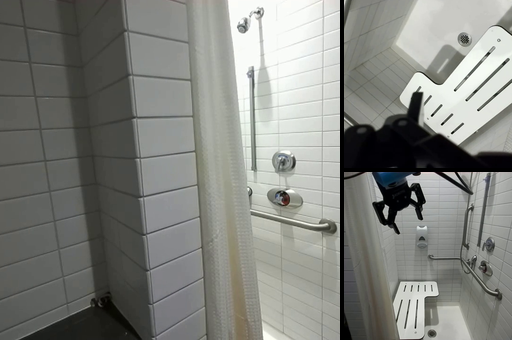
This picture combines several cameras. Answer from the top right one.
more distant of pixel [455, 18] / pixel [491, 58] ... pixel [455, 18]
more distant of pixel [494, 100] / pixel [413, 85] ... pixel [413, 85]
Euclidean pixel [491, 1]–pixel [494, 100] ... 74cm
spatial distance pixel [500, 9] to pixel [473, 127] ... 85cm
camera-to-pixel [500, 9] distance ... 154cm
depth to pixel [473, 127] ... 147cm
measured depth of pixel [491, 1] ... 155cm
